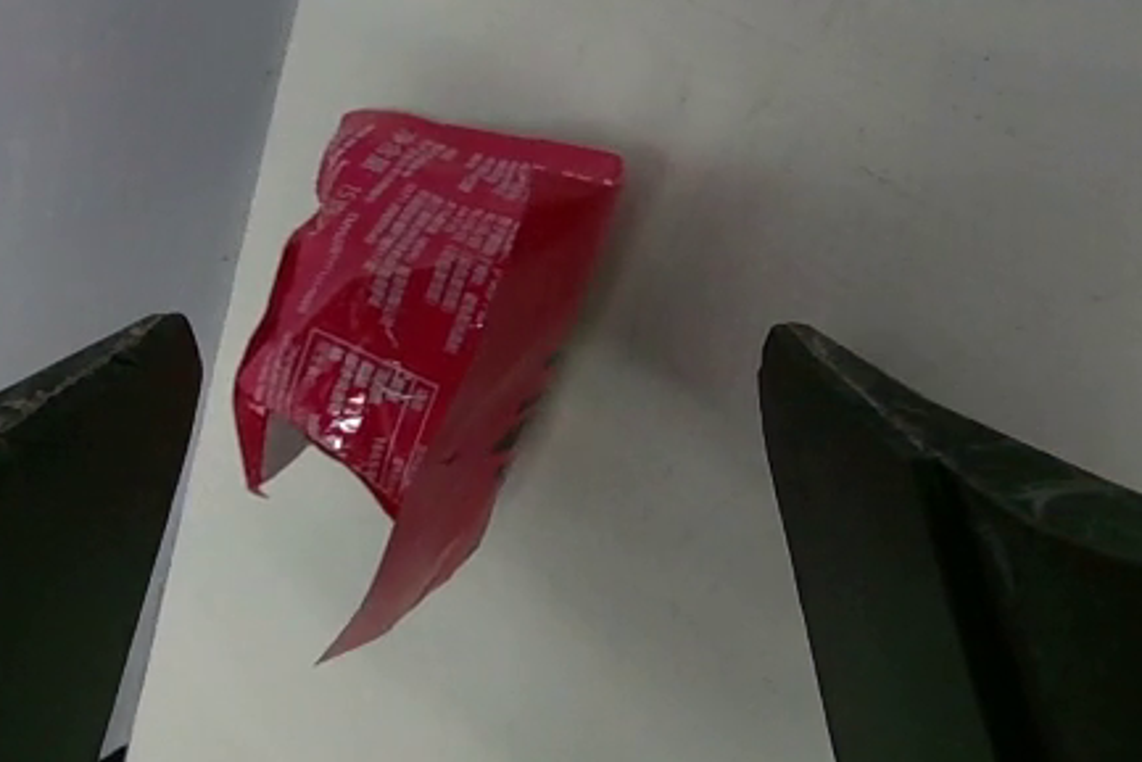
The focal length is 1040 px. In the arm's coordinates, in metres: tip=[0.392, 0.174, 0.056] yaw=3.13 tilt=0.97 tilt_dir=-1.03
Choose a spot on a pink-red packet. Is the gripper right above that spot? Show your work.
Pink-red packet: at (428, 291)
Spot straight below the gripper: (519, 332)
Error right in the picture ~ -0.014 m
Error up in the picture ~ 0.006 m
Picture right, in the arm's axes = (cos(yaw), sin(yaw)) = (cos(3.13), sin(3.13)) = (-1.000, 0.012)
Picture up, in the arm's axes = (-sin(yaw), cos(yaw)) = (-0.012, -1.000)
Move = error right * picture right + error up * picture up = -0.014 * (-1.000, 0.012) + 0.006 * (-0.012, -1.000) = (0.014, -0.006) m
Target = tip + move = (0.392, 0.174) + (0.014, -0.006) = (0.406, 0.168) m
Length of the move = sqrt(0.014**2 + (-0.006)**2) = 0.015 m
Lined up (within 0.02 m)? 0.015 < 0.02, so yes
